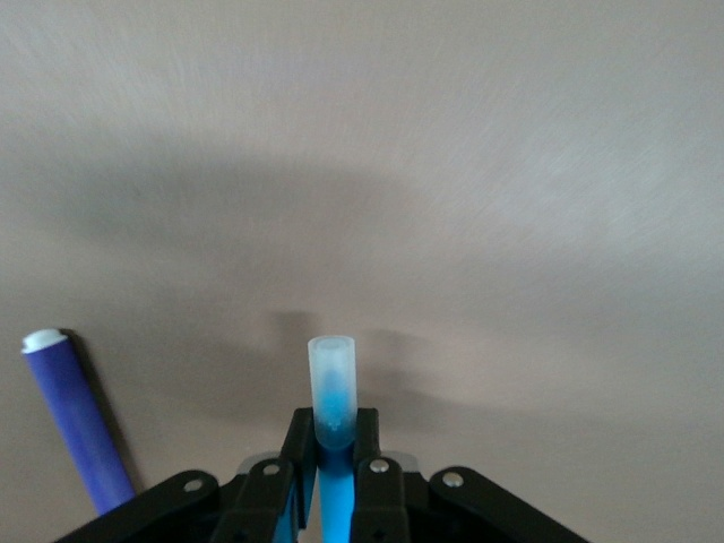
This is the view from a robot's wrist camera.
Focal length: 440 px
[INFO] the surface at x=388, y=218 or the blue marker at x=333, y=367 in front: The blue marker at x=333, y=367
